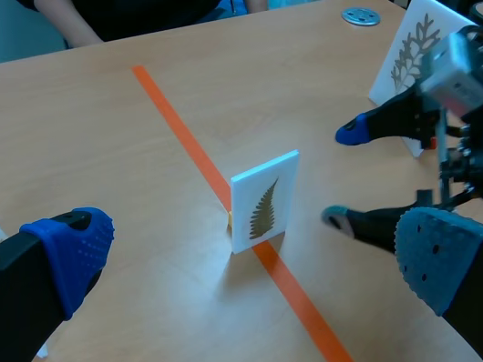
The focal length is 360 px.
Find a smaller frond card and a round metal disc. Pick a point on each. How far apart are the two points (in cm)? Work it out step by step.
Smaller frond card: pixel (262, 190), depth ~ 30.8 cm
Round metal disc: pixel (357, 15), depth ~ 68.2 cm
Offset in the image plane ~ 41.8 cm
Depth offset = 68.2 - 30.8 = 37.4 cm
Straight-line distance = sqrt(offset in the image plane**2 + depth offset**2) = sqrt(41.8**2 + 37.4**2) = 56.1 cm
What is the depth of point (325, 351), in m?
0.302
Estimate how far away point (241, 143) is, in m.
0.454
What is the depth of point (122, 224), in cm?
37.2
